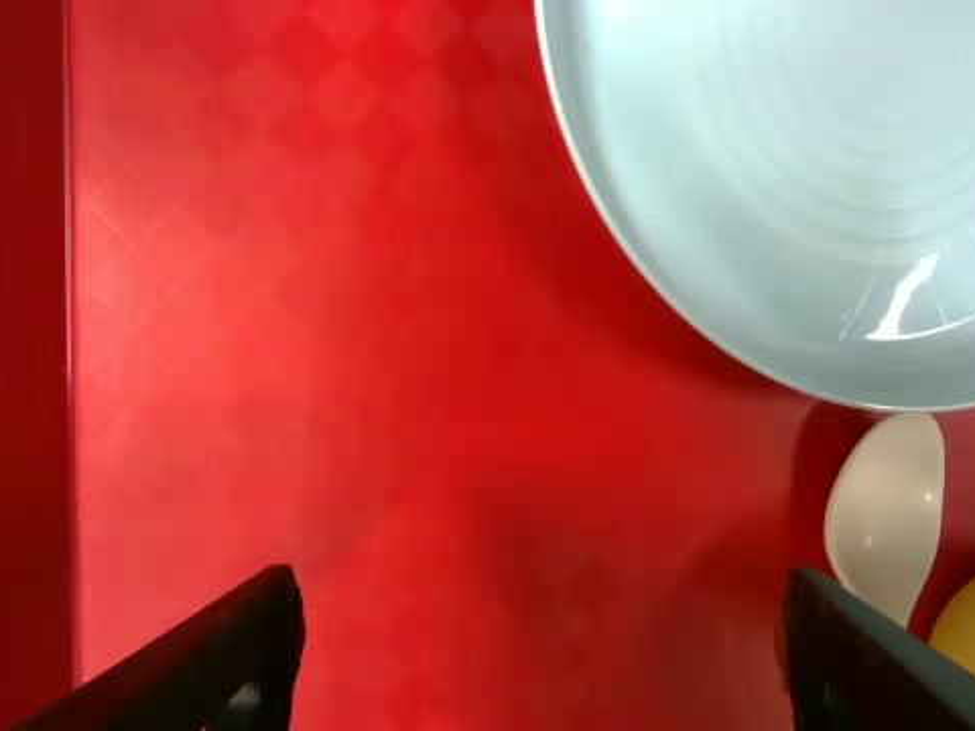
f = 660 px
Gripper-frame vertical error to the red tray at column 323, row 358?
Answer: Up by 0.008 m.
Looking at the gripper, is the red tray at column 323, row 358 off to its left or its right?
Options: left | right
Answer: left
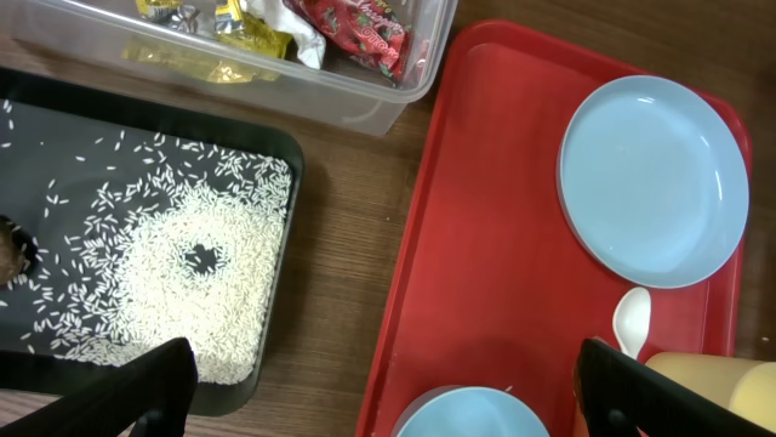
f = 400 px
Gripper-frame vertical error to the white tissue at column 279, row 20?
Options: down by 0.077 m | up by 0.077 m
Answer: up by 0.077 m
Looking at the gripper, is the spoon at column 634, row 307 off to its left or its right?
Options: right | left
Answer: right
